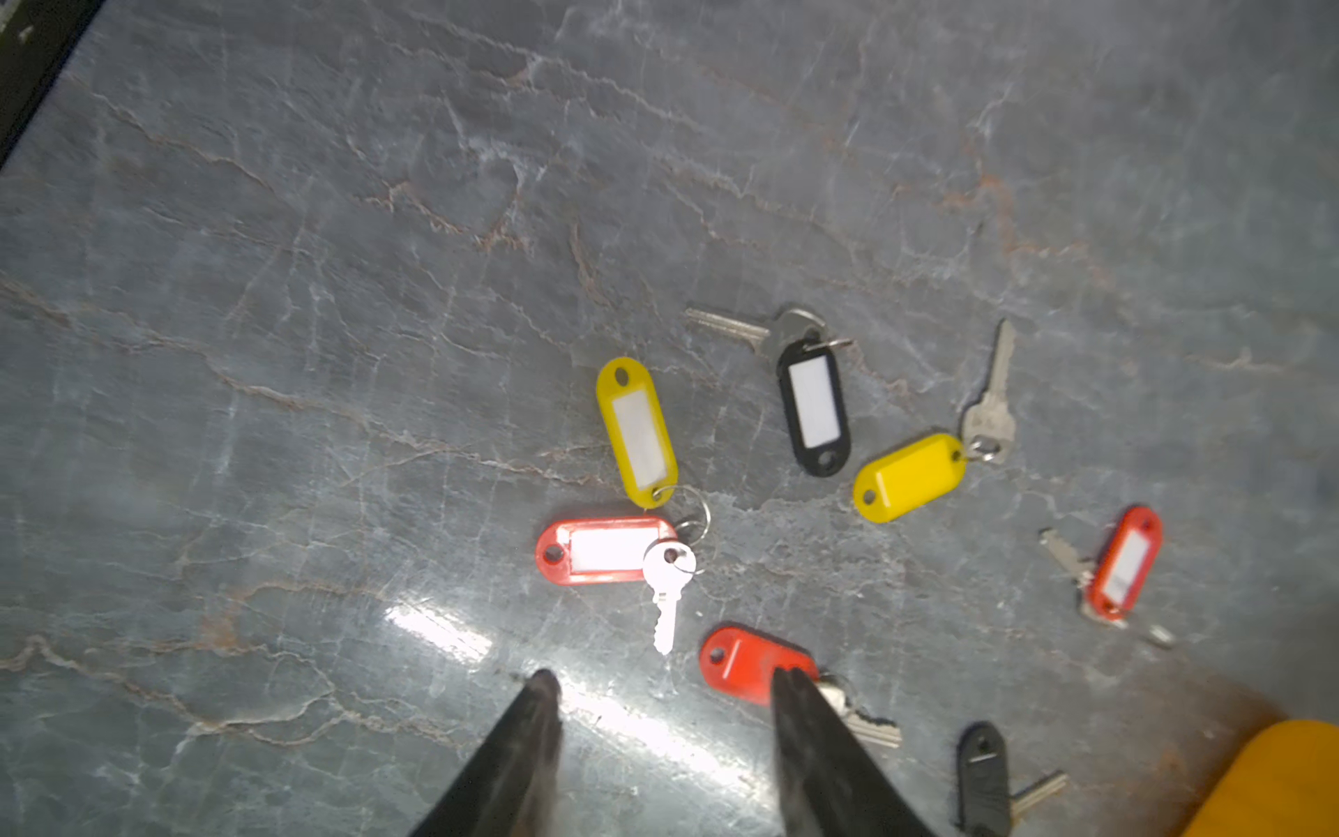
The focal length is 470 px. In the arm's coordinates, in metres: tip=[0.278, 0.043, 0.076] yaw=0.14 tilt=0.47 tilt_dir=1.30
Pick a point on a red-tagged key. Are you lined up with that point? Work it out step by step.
Red-tagged key: pixel (593, 550)
Where the gripper would land: (626, 568)
Gap right in the image ≈ -0.011 m
Gap up in the image ≈ 0.007 m
Image right, in the arm's axes = (cos(yaw), sin(yaw)) = (cos(0.14), sin(0.14)) = (0.990, 0.140)
Image up, in the arm's axes = (-sin(yaw), cos(yaw)) = (-0.140, 0.990)
Move = gap right × image right + gap up × image up = -0.011 × (0.990, 0.140) + 0.007 × (-0.140, 0.990) = (-0.012, 0.005) m
Target = tip + move = (0.278, 0.043) + (-0.012, 0.005) = (0.266, 0.048) m
Distance to move = √((-0.012)² + 0.005²) = 0.013 m
Lined up (within 0.02 m)? 0.013 < 0.02, so yes
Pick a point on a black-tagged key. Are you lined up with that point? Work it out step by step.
Black-tagged key: pixel (806, 367)
Where the gripper would land: (626, 568)
Gap right in the image ≈ 0.066 m
Gap up in the image ≈ 0.065 m
Image right, in the arm's axes = (cos(yaw), sin(yaw)) = (cos(0.14), sin(0.14)) = (0.990, 0.140)
Image up, in the arm's axes = (-sin(yaw), cos(yaw)) = (-0.140, 0.990)
Move = gap right × image right + gap up × image up = 0.066 × (0.990, 0.140) + 0.065 × (-0.140, 0.990) = (0.056, 0.074) m
Target = tip + move = (0.278, 0.043) + (0.056, 0.074) = (0.334, 0.117) m
Distance to move = √(0.056² + 0.074²) = 0.093 m
Lined up (within 0.02 m)? 0.093 ≥ 0.02, so no
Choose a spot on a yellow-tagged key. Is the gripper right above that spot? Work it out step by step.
Yellow-tagged key: pixel (918, 472)
Where the gripper would land: (626, 568)
Gap right in the image ≈ 0.112 m
Gap up in the image ≈ 0.029 m
Image right, in the arm's axes = (cos(yaw), sin(yaw)) = (cos(0.14), sin(0.14)) = (0.990, 0.140)
Image up, in the arm's axes = (-sin(yaw), cos(yaw)) = (-0.140, 0.990)
Move = gap right × image right + gap up × image up = 0.112 × (0.990, 0.140) + 0.029 × (-0.140, 0.990) = (0.107, 0.044) m
Target = tip + move = (0.278, 0.043) + (0.107, 0.044) = (0.385, 0.087) m
Distance to move = √(0.107² + 0.044²) = 0.116 m
Lined up (within 0.02 m)? 0.116 ≥ 0.02, so no
